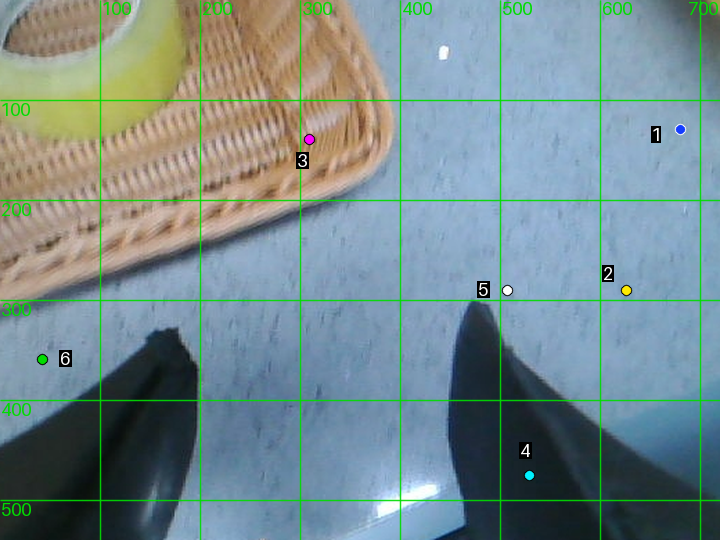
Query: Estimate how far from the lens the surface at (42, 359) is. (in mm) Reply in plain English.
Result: I'd estimate 320 mm.
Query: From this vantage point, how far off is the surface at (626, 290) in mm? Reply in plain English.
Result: It's about 362 mm away.
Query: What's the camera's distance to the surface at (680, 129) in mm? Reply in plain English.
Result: It's 394 mm away.
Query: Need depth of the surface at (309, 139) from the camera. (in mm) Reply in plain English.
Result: Roughly 345 mm.
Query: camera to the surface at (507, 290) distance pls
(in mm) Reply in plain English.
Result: Its depth is about 355 mm.
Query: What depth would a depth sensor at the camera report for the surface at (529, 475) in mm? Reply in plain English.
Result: Close to 93 mm.
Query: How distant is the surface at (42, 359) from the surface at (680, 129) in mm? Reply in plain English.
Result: That's roughly 362 mm.
